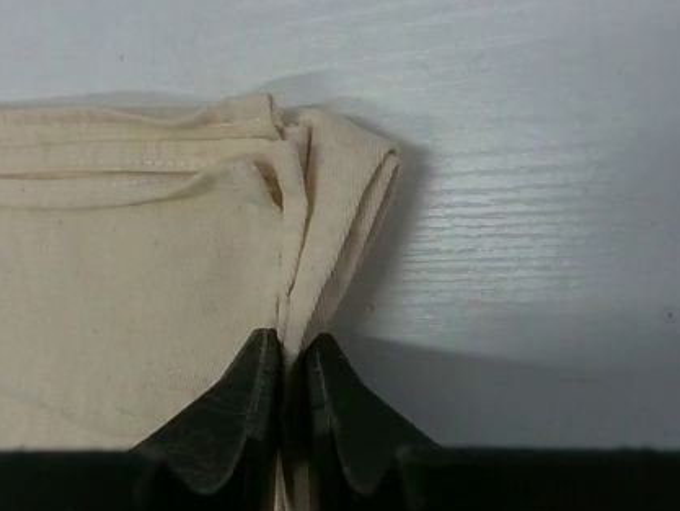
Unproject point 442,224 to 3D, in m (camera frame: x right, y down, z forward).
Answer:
(0.021, -0.006, 0.135)

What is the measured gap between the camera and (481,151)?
13.2 cm

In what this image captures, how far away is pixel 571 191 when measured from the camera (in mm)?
127

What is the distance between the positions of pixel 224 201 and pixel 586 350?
0.286 ft

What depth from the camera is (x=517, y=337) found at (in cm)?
13.0

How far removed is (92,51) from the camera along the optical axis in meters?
0.17

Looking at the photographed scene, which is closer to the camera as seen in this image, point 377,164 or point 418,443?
point 418,443

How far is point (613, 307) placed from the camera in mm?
124

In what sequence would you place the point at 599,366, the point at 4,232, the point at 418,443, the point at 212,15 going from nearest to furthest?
the point at 418,443 → the point at 599,366 → the point at 212,15 → the point at 4,232

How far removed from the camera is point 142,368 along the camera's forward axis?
16.3 cm

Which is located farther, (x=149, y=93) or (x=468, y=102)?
(x=149, y=93)

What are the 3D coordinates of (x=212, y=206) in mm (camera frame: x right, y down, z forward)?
(-31, -12, 157)

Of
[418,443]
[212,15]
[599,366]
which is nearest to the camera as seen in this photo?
[418,443]

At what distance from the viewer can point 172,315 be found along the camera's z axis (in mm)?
160

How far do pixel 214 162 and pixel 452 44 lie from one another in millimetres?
62

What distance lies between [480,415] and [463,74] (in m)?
0.07

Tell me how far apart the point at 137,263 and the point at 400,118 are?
0.252 ft

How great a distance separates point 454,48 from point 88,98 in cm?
9.5

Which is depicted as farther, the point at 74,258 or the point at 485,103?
the point at 74,258

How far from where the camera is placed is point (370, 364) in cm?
14.1

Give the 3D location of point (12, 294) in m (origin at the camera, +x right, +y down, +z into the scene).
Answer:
(-0.093, 0.011, 0.176)

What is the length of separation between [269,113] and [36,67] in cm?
7.4

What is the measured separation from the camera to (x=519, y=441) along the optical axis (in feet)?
0.43
